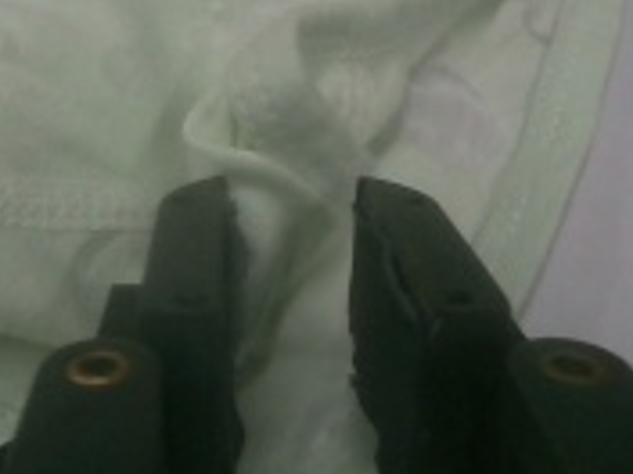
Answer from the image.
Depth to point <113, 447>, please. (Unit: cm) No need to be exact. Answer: ~6 cm
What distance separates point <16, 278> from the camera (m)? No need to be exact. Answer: ~0.08 m
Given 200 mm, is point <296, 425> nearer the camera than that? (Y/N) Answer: Y
